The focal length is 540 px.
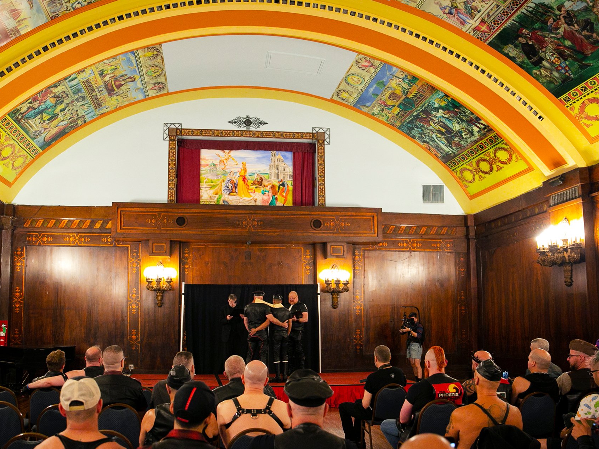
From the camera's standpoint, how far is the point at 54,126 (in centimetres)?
1065

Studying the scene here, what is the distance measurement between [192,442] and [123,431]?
2.04 metres

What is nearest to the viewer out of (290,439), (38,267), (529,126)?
(290,439)

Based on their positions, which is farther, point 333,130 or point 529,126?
point 333,130

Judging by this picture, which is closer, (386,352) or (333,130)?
(386,352)

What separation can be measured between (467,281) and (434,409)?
8.39m

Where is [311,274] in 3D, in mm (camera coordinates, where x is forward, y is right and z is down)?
(11750, 251, 1080)

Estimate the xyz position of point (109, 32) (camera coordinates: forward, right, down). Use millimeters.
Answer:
(8314, -2961, -2992)

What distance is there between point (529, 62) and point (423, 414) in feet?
20.6

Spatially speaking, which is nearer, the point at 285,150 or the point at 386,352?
the point at 386,352

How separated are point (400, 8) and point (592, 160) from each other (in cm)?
387

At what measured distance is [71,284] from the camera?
36.4ft

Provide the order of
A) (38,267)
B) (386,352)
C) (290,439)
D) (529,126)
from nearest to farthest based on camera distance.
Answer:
(290,439) < (386,352) < (529,126) < (38,267)

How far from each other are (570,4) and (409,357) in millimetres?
6859

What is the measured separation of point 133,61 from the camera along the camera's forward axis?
985cm

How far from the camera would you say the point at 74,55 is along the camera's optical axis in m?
8.61

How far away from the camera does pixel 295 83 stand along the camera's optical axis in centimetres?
1157

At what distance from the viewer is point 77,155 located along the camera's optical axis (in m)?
11.5

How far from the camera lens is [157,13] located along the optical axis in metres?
8.18

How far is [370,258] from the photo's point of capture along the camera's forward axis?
1216cm

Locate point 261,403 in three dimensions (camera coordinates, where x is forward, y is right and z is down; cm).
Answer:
(360, -26, 119)

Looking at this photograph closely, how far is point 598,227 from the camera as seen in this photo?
8.46 metres

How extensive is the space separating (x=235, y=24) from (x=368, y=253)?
575 cm
